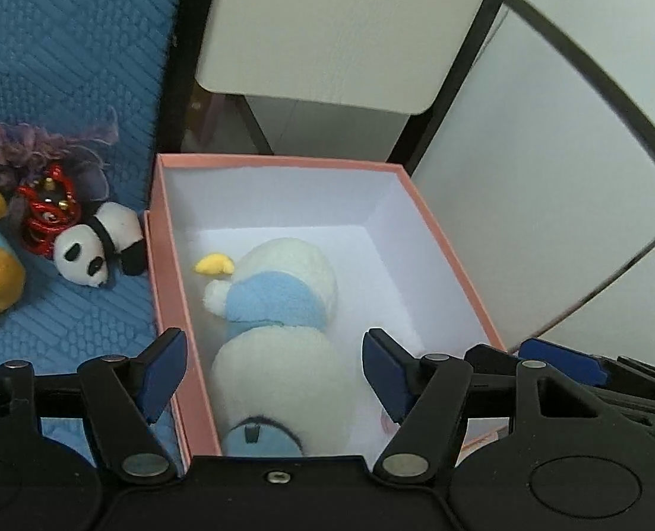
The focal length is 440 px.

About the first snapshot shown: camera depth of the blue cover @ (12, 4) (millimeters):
251
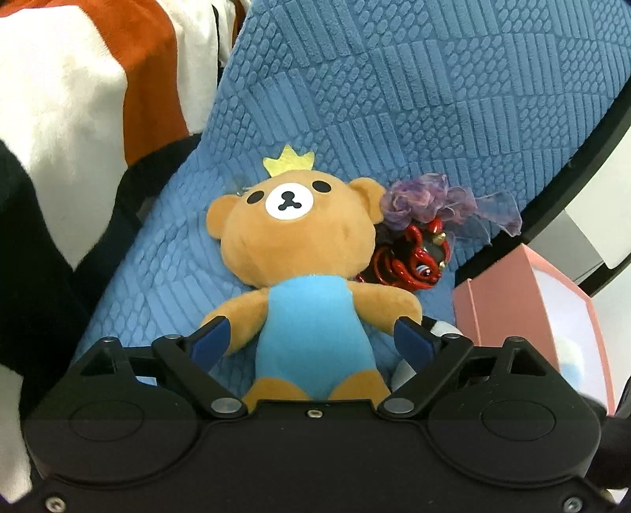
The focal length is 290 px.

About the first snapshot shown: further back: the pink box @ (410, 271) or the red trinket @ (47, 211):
pink box
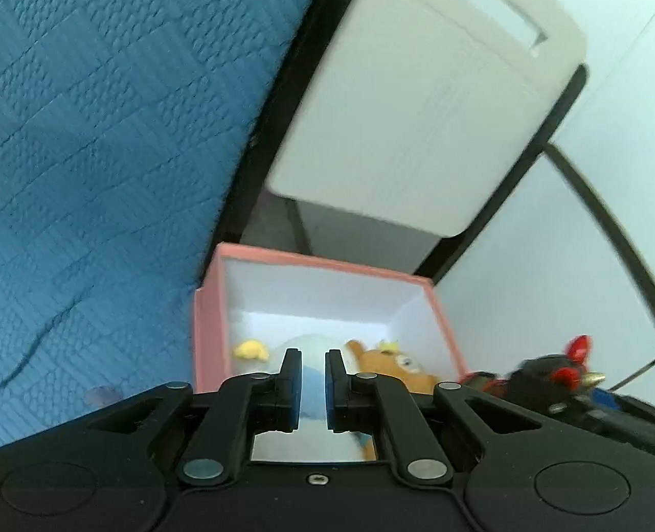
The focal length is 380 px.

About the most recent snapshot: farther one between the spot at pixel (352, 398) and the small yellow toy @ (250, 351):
small yellow toy @ (250, 351)
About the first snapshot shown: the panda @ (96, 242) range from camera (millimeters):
396
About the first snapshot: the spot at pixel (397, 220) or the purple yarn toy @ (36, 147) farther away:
spot at pixel (397, 220)
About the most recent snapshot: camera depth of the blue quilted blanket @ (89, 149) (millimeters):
311
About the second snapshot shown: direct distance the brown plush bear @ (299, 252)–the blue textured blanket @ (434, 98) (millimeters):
173
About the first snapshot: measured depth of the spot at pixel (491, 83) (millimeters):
562
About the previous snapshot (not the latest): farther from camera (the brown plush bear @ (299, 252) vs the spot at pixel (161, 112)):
spot at pixel (161, 112)
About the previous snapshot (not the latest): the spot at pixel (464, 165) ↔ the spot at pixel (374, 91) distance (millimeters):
116
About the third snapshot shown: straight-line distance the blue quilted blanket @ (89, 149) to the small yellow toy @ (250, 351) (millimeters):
271
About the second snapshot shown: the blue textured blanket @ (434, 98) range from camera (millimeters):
213
